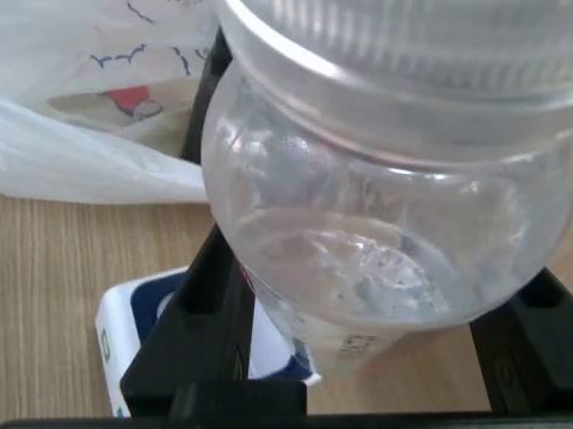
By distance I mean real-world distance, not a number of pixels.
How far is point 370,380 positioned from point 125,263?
19.5cm

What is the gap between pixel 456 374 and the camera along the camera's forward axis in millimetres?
325

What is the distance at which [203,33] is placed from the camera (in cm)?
35.4

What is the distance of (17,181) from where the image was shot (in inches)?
10.66

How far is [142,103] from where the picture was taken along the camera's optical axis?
34.7 centimetres

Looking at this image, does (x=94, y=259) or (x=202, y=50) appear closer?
(x=94, y=259)

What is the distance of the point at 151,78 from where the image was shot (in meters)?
0.358

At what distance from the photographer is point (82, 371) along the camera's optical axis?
226 mm

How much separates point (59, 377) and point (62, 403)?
0.014 m

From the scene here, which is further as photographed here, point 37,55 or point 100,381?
point 37,55

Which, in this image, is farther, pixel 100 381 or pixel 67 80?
pixel 67 80

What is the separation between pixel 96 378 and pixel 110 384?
1.09 inches

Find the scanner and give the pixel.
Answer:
(128, 346)

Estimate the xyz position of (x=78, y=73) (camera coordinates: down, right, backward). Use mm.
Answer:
(-114, -166, -327)

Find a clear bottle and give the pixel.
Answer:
(390, 238)

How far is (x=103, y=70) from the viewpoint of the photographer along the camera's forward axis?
0.335 m

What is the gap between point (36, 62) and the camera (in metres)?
0.299

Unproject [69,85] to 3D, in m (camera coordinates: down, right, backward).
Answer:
(-0.104, -0.173, -0.327)
